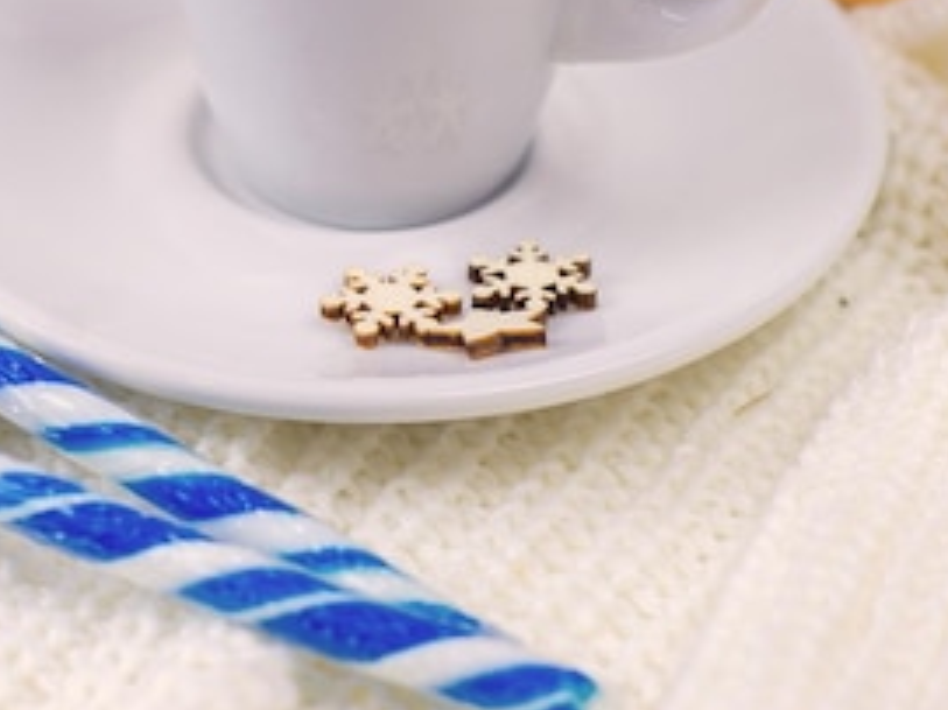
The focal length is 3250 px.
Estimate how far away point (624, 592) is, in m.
0.347
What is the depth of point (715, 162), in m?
0.383
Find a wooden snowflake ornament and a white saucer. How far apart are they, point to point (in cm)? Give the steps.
Wooden snowflake ornament: at (390, 302), depth ≈ 35.7 cm
White saucer: at (225, 281), depth ≈ 36.7 cm
Difference in the image plane ≈ 1.8 cm
Depth difference = 36.7 - 35.7 = 1.0 cm
Straight-line distance = √(difference in the image plane² + depth difference²) = √(1.8² + 1.0²) = 2.1 cm
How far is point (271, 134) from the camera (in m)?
0.375
